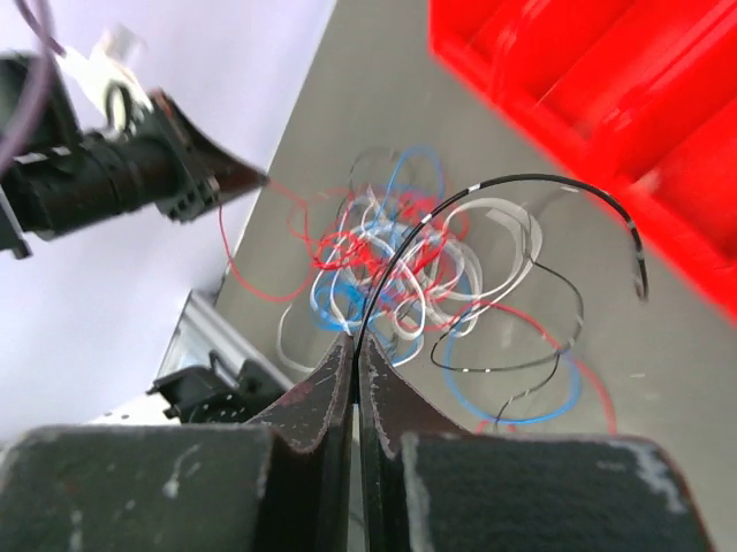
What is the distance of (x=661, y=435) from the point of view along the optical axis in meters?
0.31

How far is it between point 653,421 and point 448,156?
0.30 metres

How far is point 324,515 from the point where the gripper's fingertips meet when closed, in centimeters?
9.4

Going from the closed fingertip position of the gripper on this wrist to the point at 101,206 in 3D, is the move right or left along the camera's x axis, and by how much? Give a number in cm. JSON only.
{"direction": "left", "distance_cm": 19.4}

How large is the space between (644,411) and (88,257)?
0.68 metres

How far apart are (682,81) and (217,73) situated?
1.938ft

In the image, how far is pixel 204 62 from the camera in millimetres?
639

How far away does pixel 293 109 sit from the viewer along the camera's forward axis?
67.7 cm

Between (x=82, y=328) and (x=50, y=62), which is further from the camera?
(x=82, y=328)

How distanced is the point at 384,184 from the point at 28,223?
343 millimetres

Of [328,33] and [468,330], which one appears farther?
[328,33]

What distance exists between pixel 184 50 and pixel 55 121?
387 mm

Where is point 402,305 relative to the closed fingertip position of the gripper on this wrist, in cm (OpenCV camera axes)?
(3.9, 0.7, 32.6)

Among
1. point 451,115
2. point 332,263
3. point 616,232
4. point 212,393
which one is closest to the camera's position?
point 616,232

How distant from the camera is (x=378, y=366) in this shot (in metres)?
0.11

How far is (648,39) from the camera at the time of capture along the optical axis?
0.36 meters

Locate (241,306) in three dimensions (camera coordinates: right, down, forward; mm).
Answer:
(-186, 39, 661)

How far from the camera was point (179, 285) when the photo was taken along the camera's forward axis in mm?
740

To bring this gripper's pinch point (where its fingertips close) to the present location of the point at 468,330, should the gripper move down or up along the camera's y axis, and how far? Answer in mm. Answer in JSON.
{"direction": "down", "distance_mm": 27}

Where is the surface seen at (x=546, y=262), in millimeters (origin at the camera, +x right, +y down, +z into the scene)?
(153, -15, 386)

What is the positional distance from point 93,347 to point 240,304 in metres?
0.24

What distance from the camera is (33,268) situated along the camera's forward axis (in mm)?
593

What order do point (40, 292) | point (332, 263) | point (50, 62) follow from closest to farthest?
point (50, 62)
point (332, 263)
point (40, 292)

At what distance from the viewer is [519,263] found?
401 millimetres

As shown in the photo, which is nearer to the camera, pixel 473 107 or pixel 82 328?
pixel 473 107

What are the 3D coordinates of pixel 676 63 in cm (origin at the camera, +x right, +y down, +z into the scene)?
(19.1, -13.4, 27.7)

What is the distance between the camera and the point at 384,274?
48.0 centimetres
